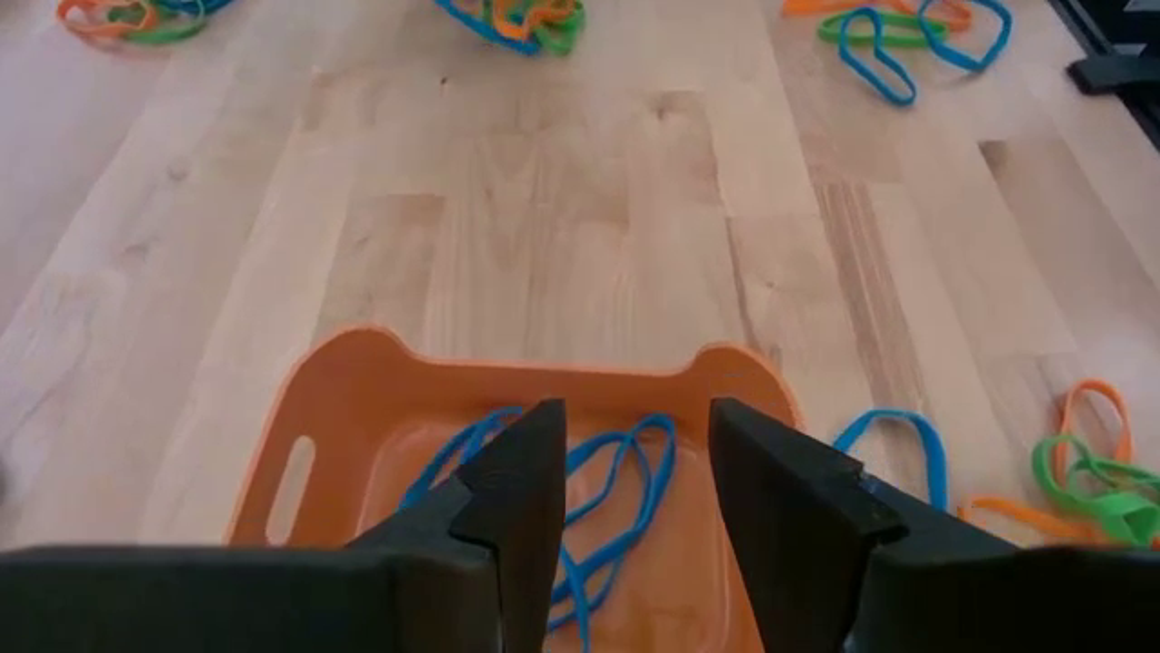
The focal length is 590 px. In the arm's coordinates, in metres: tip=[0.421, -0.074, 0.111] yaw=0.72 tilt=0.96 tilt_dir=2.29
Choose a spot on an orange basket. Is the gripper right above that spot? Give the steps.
Orange basket: at (376, 401)
Where the gripper would land: (615, 572)
Offset right in the image ≈ -0.085 m
Offset up in the image ≈ 0.053 m
Image right, in the arm's axes = (cos(yaw), sin(yaw)) = (cos(0.72), sin(0.72)) = (0.752, 0.659)
Image up, in the arm's axes = (-sin(yaw), cos(yaw)) = (-0.659, 0.752)
Move = offset right · image right + offset up · image up = -0.085 · (0.752, 0.659) + 0.053 · (-0.659, 0.752) = (-0.099, -0.016) m
Goal = tip + move = (0.421, -0.074) + (-0.099, -0.016) = (0.322, -0.090) m
Length of the move = √((-0.099)² + (-0.016)²) = 0.100 m
Lined up (within 0.02 m)? 0.100 ≥ 0.02, so no
